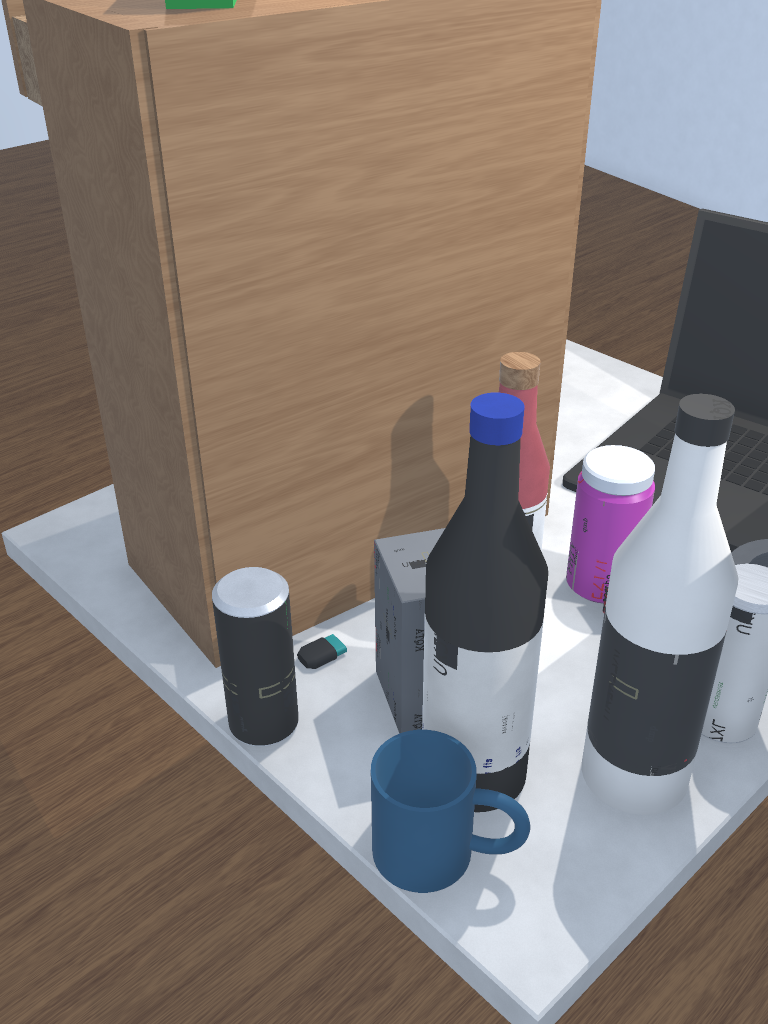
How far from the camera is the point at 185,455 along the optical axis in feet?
2.365

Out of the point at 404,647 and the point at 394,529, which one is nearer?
the point at 404,647

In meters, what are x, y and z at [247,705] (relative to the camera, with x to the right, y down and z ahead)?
(-0.098, 0.139, 0.737)

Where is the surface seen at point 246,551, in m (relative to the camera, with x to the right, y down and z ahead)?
(-0.106, 0.030, 0.790)

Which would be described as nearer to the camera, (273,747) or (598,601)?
(273,747)

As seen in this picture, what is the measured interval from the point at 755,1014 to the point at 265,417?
1.202m

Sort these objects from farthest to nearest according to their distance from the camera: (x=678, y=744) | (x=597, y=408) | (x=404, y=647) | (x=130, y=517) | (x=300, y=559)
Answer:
(x=597, y=408)
(x=130, y=517)
(x=300, y=559)
(x=404, y=647)
(x=678, y=744)

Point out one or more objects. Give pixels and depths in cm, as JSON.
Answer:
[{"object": "bottle", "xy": [486, 608], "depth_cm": 60.9}]

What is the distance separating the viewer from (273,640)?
2.321ft

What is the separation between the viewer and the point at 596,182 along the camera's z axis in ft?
14.801

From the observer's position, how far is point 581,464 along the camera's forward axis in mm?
1062

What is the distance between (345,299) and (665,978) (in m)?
1.194

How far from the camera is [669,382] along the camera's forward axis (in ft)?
3.858

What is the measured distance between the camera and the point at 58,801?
1748mm

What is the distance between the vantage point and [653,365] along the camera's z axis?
306.6 centimetres

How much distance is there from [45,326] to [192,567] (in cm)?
277.0

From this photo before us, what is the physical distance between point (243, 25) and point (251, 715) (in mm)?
453

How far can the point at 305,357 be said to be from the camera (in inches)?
28.95
